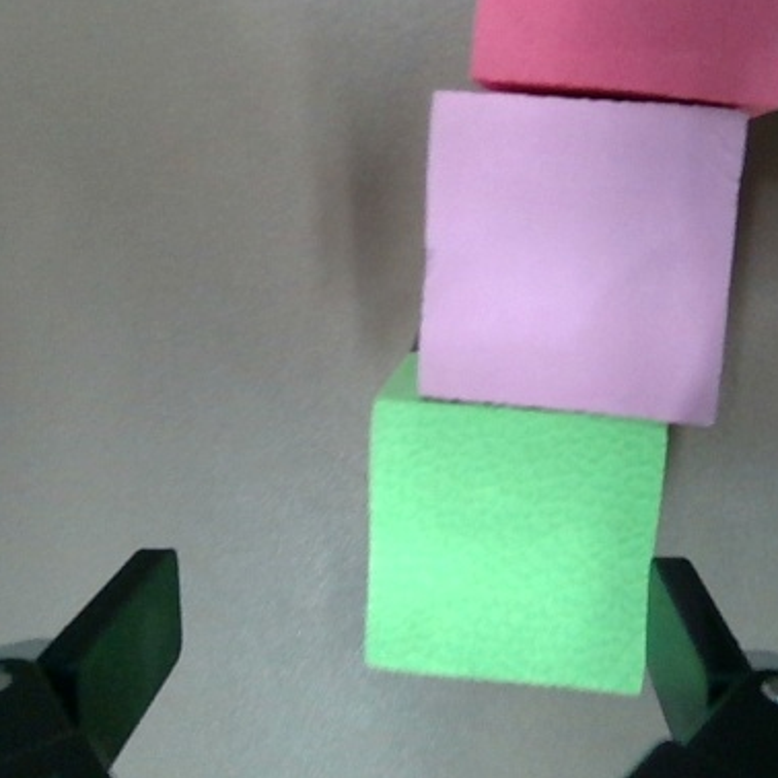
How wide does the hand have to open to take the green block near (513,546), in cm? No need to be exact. 6 centimeters
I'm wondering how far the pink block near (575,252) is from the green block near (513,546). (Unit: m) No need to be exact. 0.06 meters
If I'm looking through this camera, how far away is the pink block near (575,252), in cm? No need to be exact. 16 centimeters
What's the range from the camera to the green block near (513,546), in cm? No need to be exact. 17 centimeters
